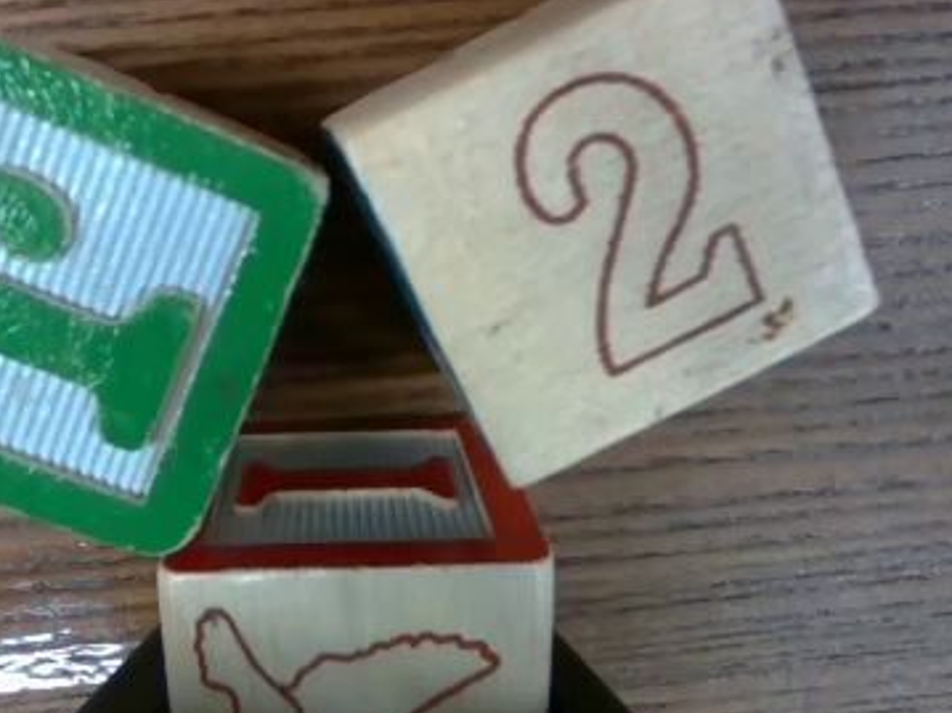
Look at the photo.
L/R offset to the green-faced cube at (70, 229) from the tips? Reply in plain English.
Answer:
To line the gripper up with the green-faced cube at (70, 229), it needs to move 19 millimeters left.
